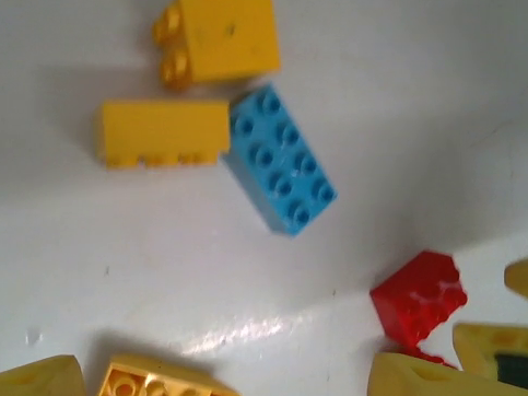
**If y increases upward from the bottom of the image, is the y of the red bricks minus the y of the blue brick at (282, 174) negative or positive?**
Negative.

**A vertical line starts at the photo's centre and slides sideways. To cross the red bricks before reaching a side edge, which way should it slide, left or right?**
Right.

**Poking the red bricks so it drifts away from the blue brick at (282, 174): right or left side, as the camera sees it?**
Left.

